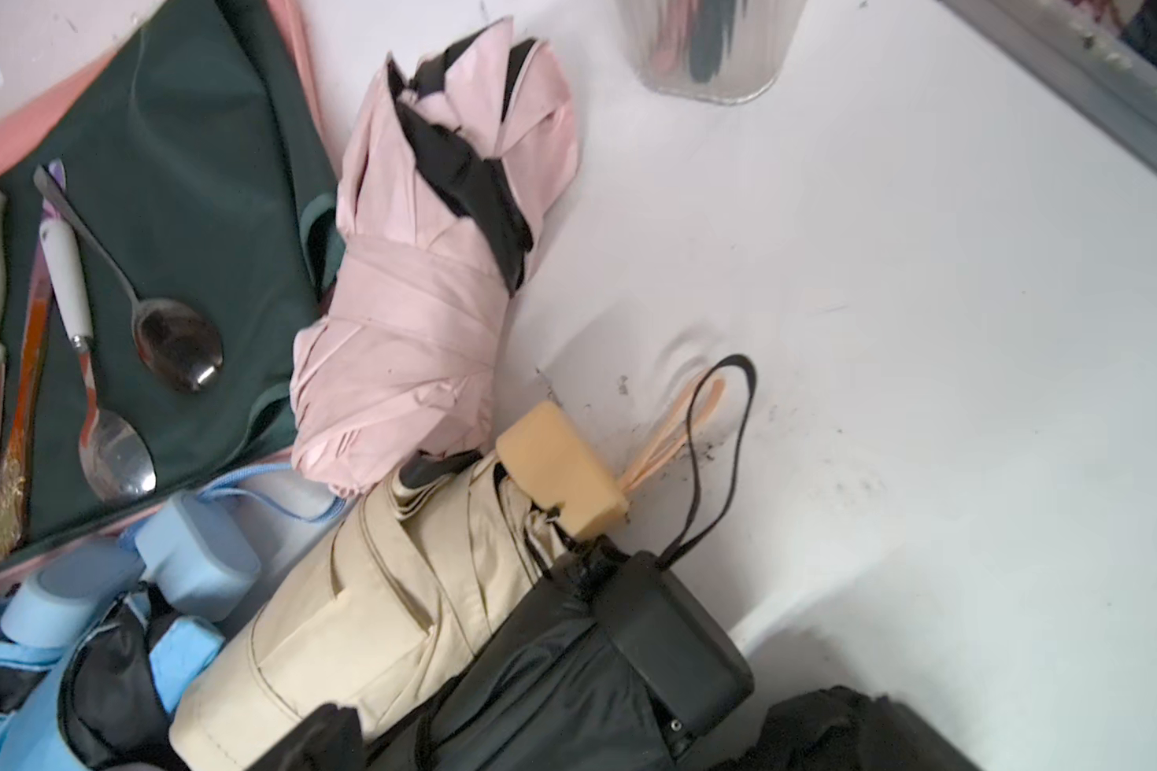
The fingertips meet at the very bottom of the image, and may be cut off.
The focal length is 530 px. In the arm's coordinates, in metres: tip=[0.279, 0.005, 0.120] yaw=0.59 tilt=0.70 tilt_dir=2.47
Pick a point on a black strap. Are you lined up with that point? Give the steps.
Black strap: at (737, 362)
Where the gripper would land if lowered vertically: (663, 653)
Gap right in the image ≈ 0.025 m
Gap up in the image ≈ 0.096 m
Image right, in the arm's axes = (cos(yaw), sin(yaw)) = (cos(0.59), sin(0.59)) = (0.831, 0.556)
Image up, in the arm's axes = (-sin(yaw), cos(yaw)) = (-0.556, 0.831)
Move = gap right * image right + gap up * image up = 0.025 * (0.831, 0.556) + 0.096 * (-0.556, 0.831) = (-0.033, 0.094) m
Goal = tip + move = (0.279, 0.005) + (-0.033, 0.094) = (0.246, 0.099) m
Distance to move = sqrt((-0.033)^2 + 0.094^2) = 0.100 m
Lined up (within 0.02 m)? 0.100 >= 0.02, so no
